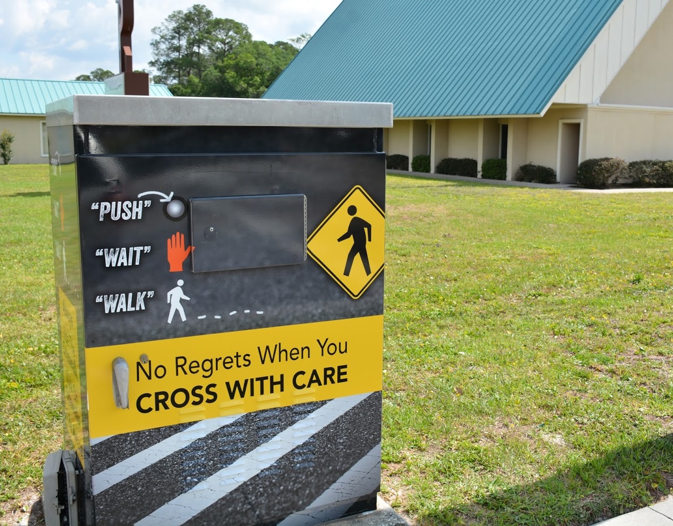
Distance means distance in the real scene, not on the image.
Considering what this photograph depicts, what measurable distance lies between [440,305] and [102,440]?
5.04 metres

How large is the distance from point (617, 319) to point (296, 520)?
4.73m

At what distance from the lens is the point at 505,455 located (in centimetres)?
398

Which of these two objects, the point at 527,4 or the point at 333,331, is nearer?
the point at 333,331

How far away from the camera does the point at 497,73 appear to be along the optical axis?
82.6 ft

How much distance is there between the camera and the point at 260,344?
9.14ft

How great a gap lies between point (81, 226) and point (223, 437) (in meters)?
0.99

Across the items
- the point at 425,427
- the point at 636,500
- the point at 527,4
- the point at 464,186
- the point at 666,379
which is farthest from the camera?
the point at 527,4

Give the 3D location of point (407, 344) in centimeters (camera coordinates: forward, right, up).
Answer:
(595, 59, -68)

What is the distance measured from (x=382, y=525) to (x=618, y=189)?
21332 millimetres

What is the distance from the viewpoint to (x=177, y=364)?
2633 millimetres

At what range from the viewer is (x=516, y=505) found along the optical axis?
349cm

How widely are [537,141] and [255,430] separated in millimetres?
24275

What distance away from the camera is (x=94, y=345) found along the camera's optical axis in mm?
2484

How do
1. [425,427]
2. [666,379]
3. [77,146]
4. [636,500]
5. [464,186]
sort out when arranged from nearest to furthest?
[77,146] → [636,500] → [425,427] → [666,379] → [464,186]

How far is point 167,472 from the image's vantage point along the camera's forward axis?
8.80 ft

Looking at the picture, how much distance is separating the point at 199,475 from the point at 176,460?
117 millimetres

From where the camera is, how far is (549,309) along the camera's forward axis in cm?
713

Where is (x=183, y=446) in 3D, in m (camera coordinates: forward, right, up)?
(2.71, -0.58, -0.70)

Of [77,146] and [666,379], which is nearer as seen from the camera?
[77,146]

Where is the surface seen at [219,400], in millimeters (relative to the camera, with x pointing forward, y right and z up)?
(2744, -452, -530)

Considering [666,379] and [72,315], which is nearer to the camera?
[72,315]

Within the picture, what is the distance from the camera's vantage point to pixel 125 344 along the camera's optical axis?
8.30 ft
